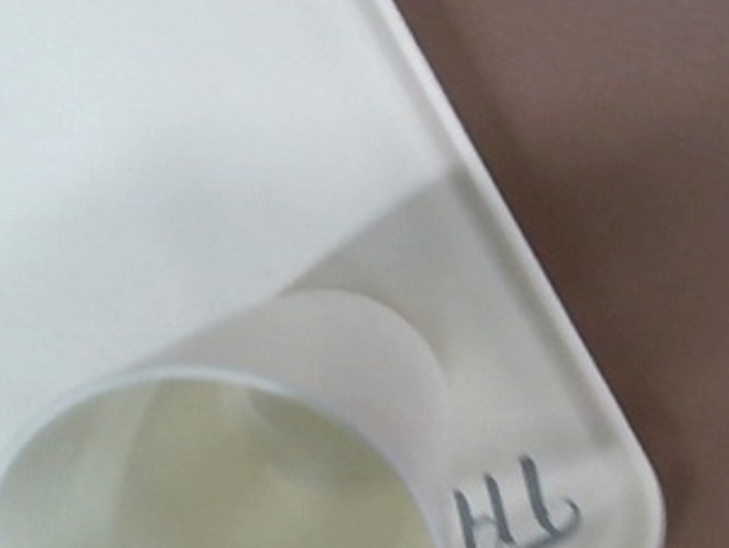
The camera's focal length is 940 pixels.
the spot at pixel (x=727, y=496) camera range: 22 centimetres.
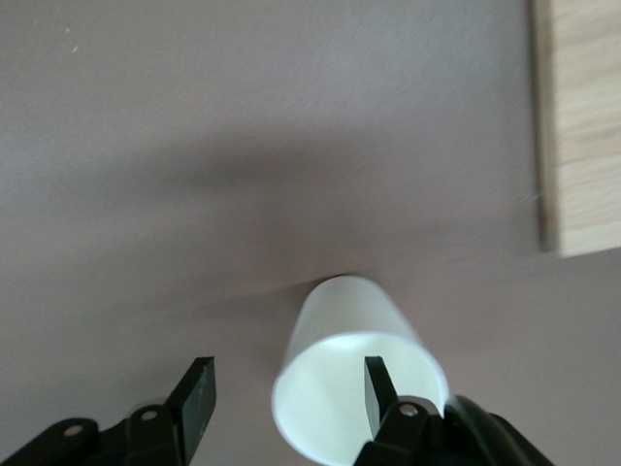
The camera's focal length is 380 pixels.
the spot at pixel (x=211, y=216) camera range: 22 centimetres.
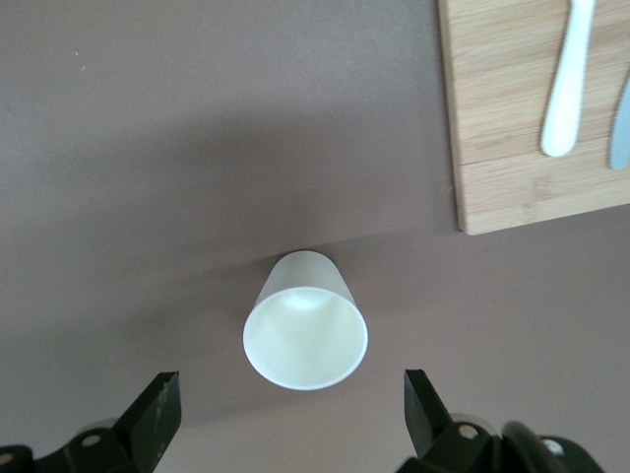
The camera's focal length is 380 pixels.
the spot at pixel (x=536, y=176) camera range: 27 centimetres.
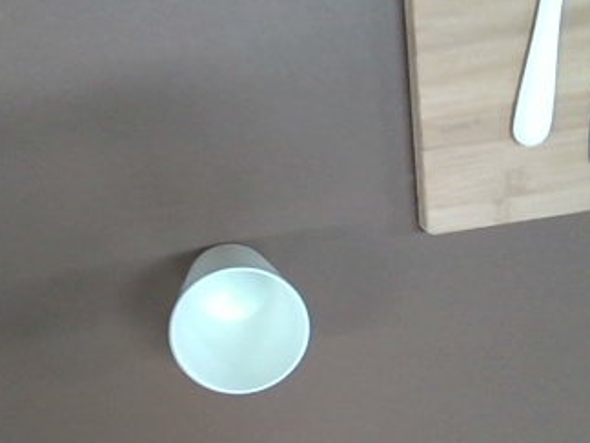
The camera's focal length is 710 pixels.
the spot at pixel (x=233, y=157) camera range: 44 centimetres.
